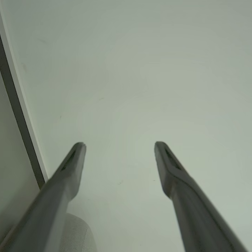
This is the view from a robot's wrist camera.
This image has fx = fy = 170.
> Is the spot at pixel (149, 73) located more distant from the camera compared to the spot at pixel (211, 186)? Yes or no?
no
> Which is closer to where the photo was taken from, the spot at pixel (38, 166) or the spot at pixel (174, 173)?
spot at pixel (174, 173)
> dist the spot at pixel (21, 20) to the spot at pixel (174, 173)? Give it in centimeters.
70.5
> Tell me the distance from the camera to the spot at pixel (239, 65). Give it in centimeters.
59.2
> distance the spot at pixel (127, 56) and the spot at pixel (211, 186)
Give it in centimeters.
70.1
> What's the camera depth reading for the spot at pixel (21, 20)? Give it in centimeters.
54.7
